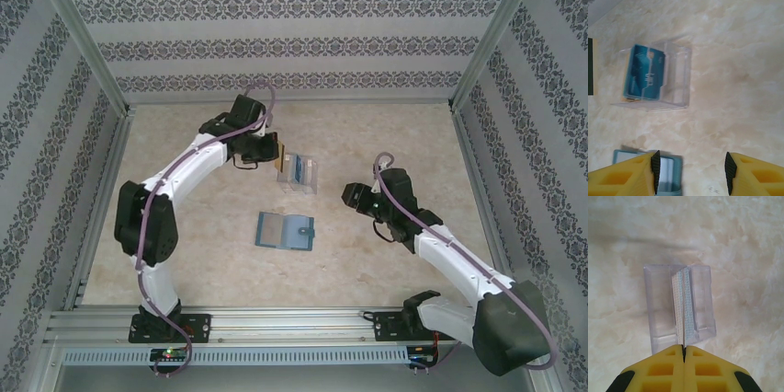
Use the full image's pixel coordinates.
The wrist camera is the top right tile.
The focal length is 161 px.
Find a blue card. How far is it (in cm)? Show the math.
Position in the image: (644, 73)
Edge pixels: (627, 69), (663, 77)
Size in the image = sqrt((663 - 627)**2 + (77 - 69)**2) = 37 px
Physical size ~ 5.9 cm
Distance from the camera = focal length * physical size / size in the image = 161 * 5.9 / 37 = 25.7 cm
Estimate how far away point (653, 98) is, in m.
0.26
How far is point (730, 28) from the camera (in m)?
0.25
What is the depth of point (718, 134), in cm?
22.0
